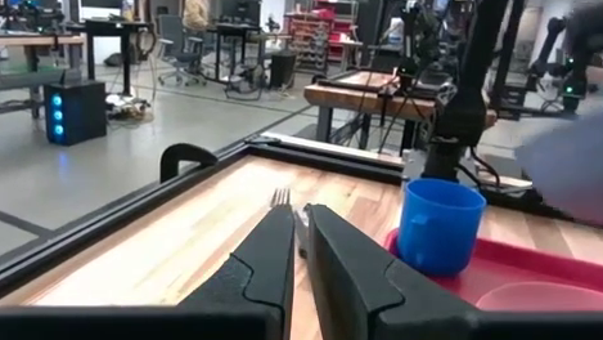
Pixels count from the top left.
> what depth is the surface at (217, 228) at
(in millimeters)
550 mm.
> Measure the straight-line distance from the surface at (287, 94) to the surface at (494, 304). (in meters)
4.818 m.
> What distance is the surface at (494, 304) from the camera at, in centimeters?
45.1 cm.
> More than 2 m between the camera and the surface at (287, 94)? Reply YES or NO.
YES.
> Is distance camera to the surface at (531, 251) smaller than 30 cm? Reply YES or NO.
NO.
